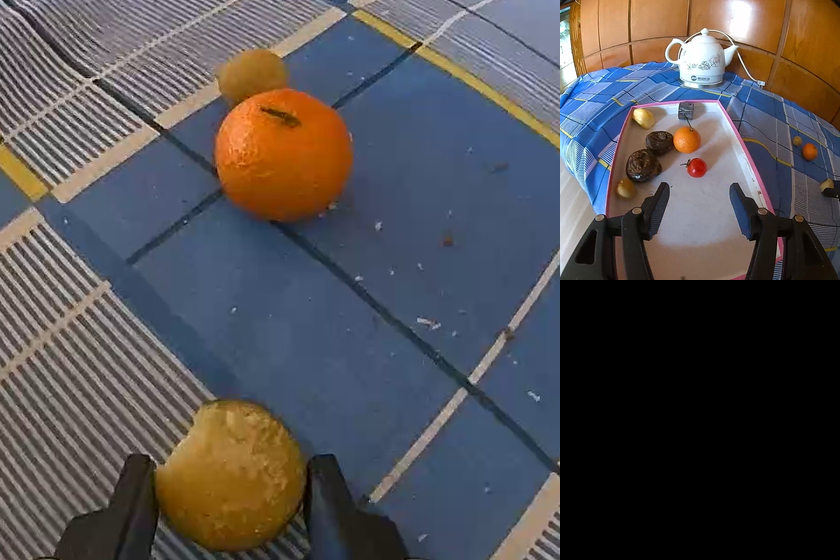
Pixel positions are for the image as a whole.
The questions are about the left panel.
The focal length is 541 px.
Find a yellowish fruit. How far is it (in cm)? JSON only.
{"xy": [231, 474], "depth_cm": 11.1}
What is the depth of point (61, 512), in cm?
13.0
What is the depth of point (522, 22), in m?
0.207
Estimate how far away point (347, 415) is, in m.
0.140
